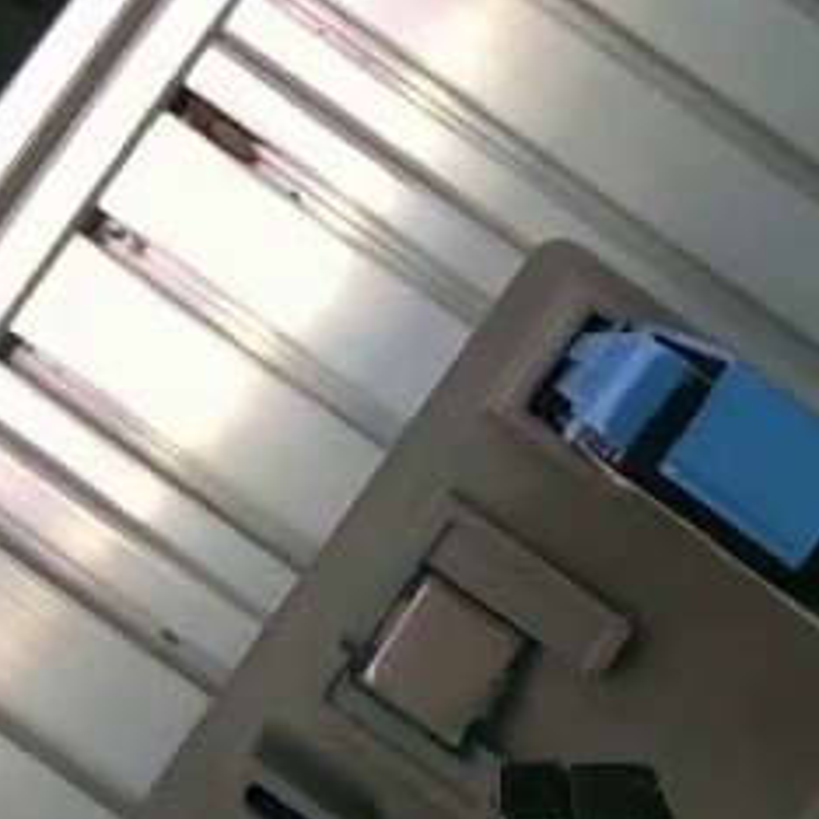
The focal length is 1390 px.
### If the disk drifted to the left in the image and the small square silver chip at pixel [442, 645] didn't move, would the two get closer horizontally?
[A] no [B] yes
B

### If the disk got shoved away from the small square silver chip at pixel [442, 645], would it move to the right from the camera's view?
[A] no [B] yes
B

### If something moved straight from the lens to each object at the same pace, which trip, to the small square silver chip at pixel [442, 645] or the disk, would be slower?
[A] the small square silver chip [B] the disk
A

